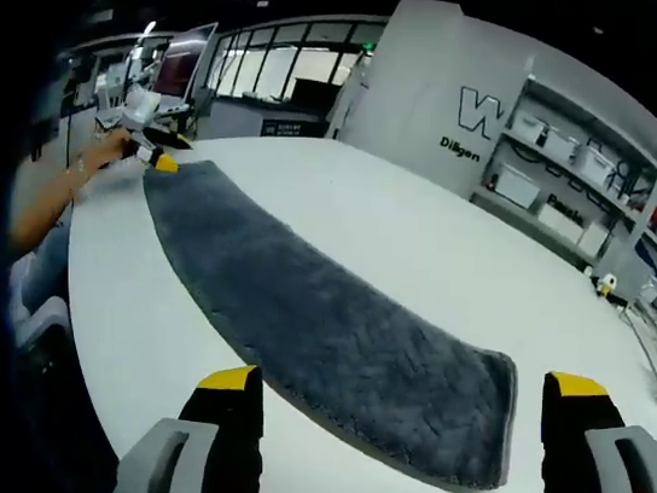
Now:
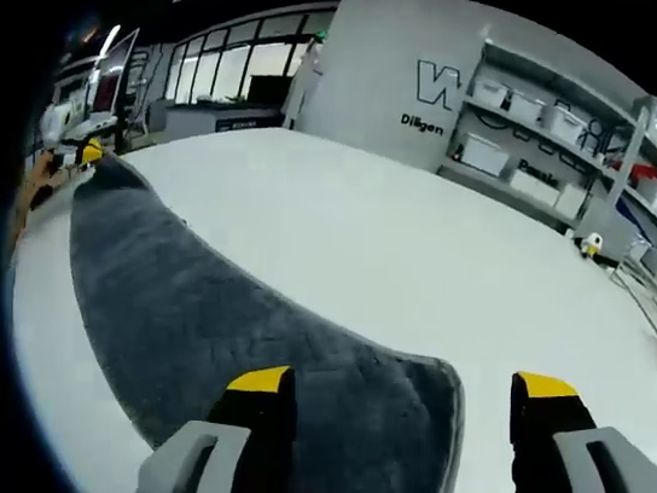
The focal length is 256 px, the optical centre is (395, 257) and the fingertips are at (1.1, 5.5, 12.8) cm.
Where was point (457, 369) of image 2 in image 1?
[512, 359]
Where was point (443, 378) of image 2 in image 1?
[504, 364]
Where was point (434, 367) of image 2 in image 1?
[498, 358]
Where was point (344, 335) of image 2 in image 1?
[442, 333]
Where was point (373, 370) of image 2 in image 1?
[462, 356]
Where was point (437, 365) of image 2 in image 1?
[500, 356]
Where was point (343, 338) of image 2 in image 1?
[441, 335]
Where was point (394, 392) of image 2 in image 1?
[474, 370]
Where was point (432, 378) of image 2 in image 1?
[497, 364]
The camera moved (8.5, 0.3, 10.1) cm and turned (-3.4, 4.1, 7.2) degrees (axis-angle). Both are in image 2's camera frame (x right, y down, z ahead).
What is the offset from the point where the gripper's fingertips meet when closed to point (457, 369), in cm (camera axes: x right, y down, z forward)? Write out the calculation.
Match in image 1: (512, 359)
Lens distortion: too large to triangulate
Depth by eye ≈ 20.8 cm
Right of the camera ≈ 5.5 cm
Down from the camera ≈ 10.0 cm
From the fingertips = (right, down, depth) - fingertips = (5.5, 10.0, 20.8) - (1.1, 5.5, 12.8) = (4.4, 4.5, 8.0) cm
Would closing now pinch that exact spot? no
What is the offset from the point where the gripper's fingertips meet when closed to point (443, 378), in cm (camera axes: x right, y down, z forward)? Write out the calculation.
Match in image 1: (504, 364)
Lens distortion: too large to triangulate
Depth by eye ≈ 17.2 cm
Right of the camera ≈ 3.5 cm
Down from the camera ≈ 9.0 cm
From the fingertips = (right, down, depth) - fingertips = (3.5, 9.0, 17.2) - (1.1, 5.5, 12.8) = (2.4, 3.5, 4.4) cm
Would closing now pinch that exact spot? no
